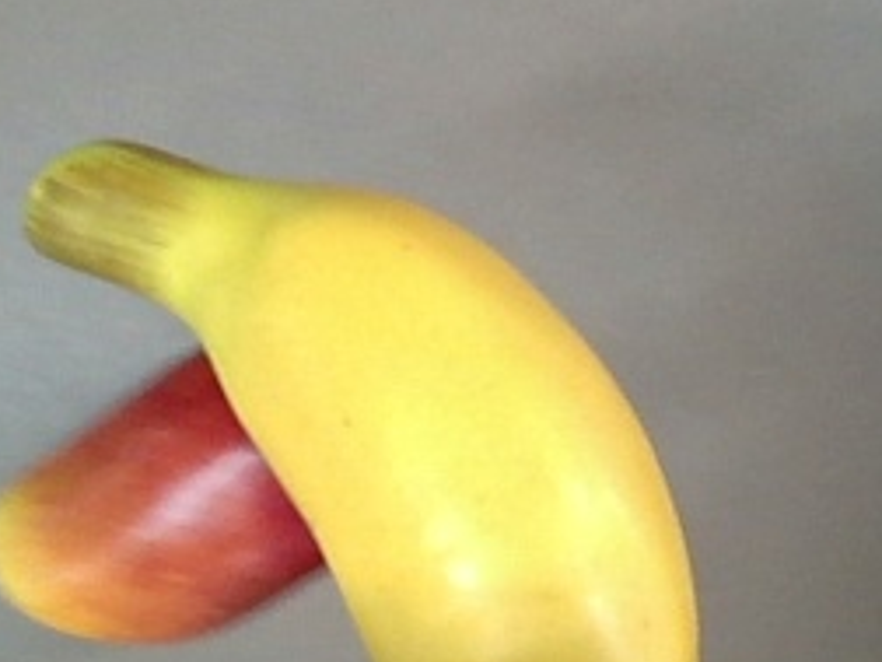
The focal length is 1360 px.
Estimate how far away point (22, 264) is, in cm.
36.5
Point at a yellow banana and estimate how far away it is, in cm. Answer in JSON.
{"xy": [456, 446], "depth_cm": 14.3}
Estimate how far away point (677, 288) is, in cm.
37.8
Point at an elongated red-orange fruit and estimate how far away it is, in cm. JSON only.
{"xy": [152, 527], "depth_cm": 32.0}
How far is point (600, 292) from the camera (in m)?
0.377
